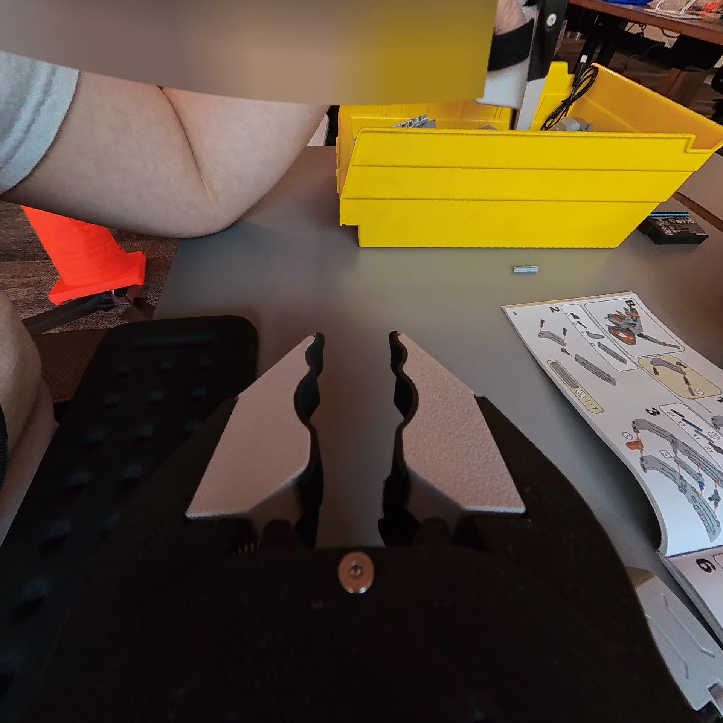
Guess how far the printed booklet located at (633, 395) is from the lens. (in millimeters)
197 mm

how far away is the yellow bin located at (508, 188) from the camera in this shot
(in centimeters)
24.9 cm

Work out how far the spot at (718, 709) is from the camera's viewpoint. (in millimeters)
106 mm

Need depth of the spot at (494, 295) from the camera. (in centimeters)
26.4 cm

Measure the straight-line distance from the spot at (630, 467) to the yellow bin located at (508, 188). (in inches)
8.6 in

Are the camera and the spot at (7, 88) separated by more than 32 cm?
No

